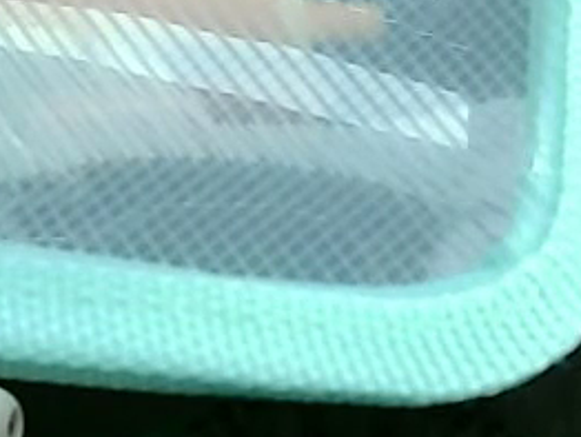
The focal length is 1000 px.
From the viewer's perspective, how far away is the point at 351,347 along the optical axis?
11.3 centimetres

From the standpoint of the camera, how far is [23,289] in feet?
0.362

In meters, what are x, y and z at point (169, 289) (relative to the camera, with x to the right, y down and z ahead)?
(-0.013, 0.008, 0.110)

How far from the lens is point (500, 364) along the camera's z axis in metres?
0.114

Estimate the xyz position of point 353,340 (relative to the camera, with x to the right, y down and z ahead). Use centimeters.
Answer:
(0.7, 1.4, 11.3)

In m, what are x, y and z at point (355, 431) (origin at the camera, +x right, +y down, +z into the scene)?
(0.010, 0.031, 0.147)

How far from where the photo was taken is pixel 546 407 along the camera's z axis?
150mm

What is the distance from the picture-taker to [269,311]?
0.112m

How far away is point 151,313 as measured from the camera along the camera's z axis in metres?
0.110

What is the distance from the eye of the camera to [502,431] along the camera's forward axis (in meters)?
0.114

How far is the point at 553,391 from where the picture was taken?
0.492ft

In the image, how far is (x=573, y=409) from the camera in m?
0.149
